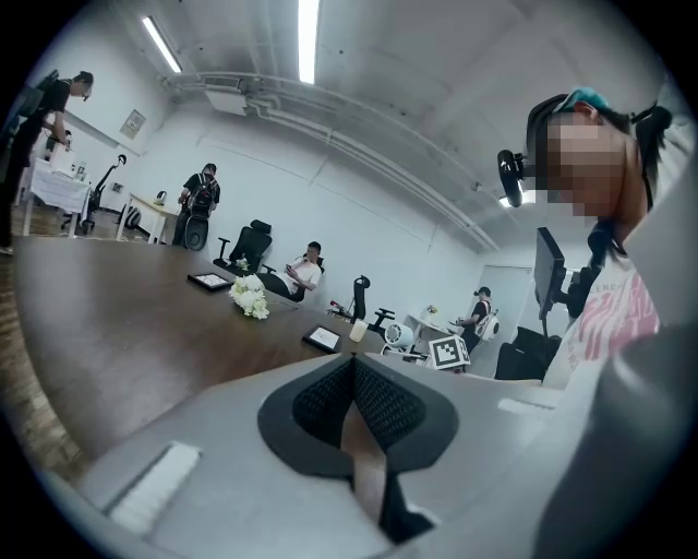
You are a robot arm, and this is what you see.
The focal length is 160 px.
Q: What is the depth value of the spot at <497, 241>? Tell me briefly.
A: Estimated at 2.86m.
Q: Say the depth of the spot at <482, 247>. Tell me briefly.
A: About 3.27m.
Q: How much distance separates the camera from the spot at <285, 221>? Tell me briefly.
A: Looks like 2.50m.
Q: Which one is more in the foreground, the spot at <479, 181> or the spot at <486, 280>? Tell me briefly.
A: Going with the spot at <479, 181>.
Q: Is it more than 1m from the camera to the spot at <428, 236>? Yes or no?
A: Yes.
